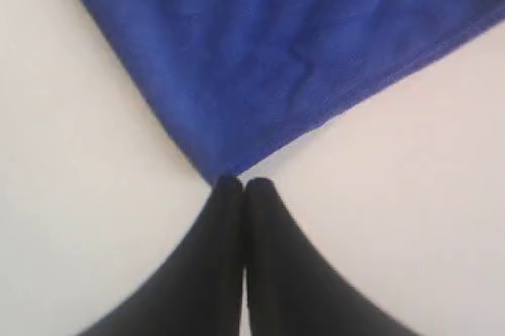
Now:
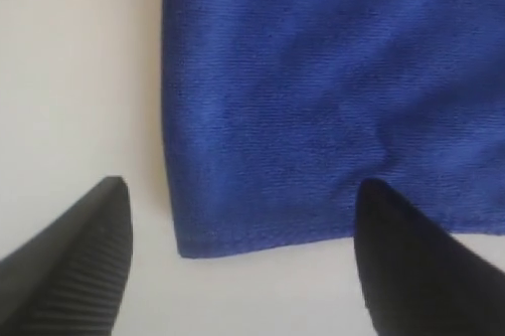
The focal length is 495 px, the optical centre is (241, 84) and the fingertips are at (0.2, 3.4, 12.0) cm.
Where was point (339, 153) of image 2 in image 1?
[275, 81]
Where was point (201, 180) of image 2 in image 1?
[201, 143]
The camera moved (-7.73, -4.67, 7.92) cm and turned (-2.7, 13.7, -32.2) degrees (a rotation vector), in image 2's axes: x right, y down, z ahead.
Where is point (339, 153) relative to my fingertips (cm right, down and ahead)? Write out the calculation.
Same point in image 1: (275, 81)
Lens distortion: small
Corrected for the turn = (275, 81) rotated by (2.7, -13.7, 32.2) degrees = (165, 45)
Shift in x = 165 - 339 = -174 px
Pixels from centre = 165 - 241 = -76 px
Depth = (focal length × move right - pixels from centre × move ahead) / shift = (495 × (-7.73) - (-76) × 7.92) / (-174) = (-3826.35 - (-601.92)) / (-174) = -3224.43 / (-174) = 18.5 cm
Right of the camera = (x - centre x) × depth / focal length = (339 - 241) × 18.5 / 495 = 3.7 cm
Down from the camera = (y - centre y) × depth / focal length = (153 - 84) × 18.5 / 495 = 2.6 cm
Offset = (right, down, depth) - fingertips = (3.7, 2.6, 18.5) - (0.2, 3.4, 12.0) = (3.5, -0.8, 6.5) cm
Would the fingertips close on that exact spot? no
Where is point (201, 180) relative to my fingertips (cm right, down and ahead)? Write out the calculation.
Same point in image 1: (201, 143)
Lens distortion: small
Corrected for the turn = (201, 143) rotated by (2.7, -13.7, 32.2) degrees = (63, 58)
Shift in x = 63 - 201 = -138 px
Pixels from centre = 63 - 241 = -178 px
Depth = (focal length × move right - pixels from centre × move ahead) / shift = (495 × (-7.73) - (-178) × 7.92) / (-138) = (-3826.35 - (-1409.76)) / (-138) = -2416.59 / (-138) = 17.5 cm
Right of the camera = (x - centre x) × depth / focal length = (201 - 241) × 17.5 / 495 = -1.4 cm
Down from the camera = (y - centre y) × depth / focal length = (180 - 84) × 17.5 / 495 = 3.4 cm
Offset = (right, down, depth) - fingertips = (-1.4, 3.4, 17.5) - (0.2, 3.4, 12.0) = (-1.6, 0.0, 5.5) cm
Would the fingertips close on that exact spot? no
